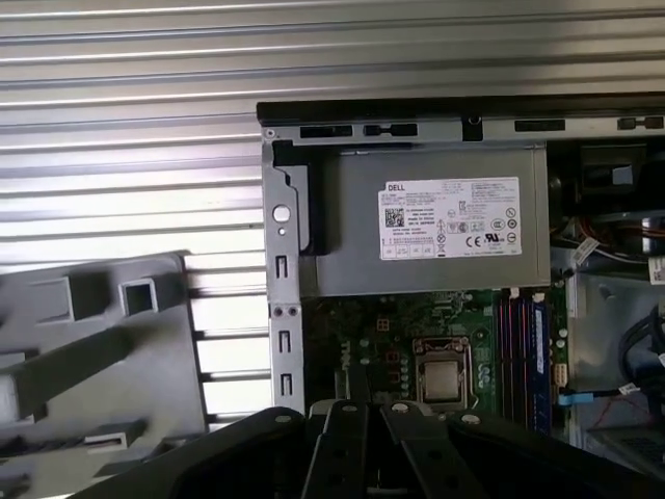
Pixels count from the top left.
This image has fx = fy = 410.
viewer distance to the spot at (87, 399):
371 mm
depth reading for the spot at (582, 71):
373 mm
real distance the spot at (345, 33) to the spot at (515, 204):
243 mm
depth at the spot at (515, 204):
224 mm
